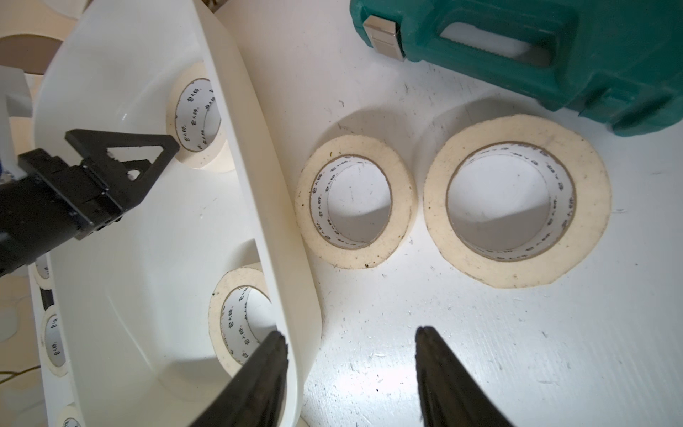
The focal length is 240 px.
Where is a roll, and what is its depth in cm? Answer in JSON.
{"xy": [349, 150], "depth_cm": 21.6}
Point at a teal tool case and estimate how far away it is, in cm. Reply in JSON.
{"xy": [613, 74], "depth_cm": 14.1}
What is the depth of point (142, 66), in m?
0.34
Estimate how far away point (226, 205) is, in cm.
31.3
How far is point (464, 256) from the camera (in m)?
0.18
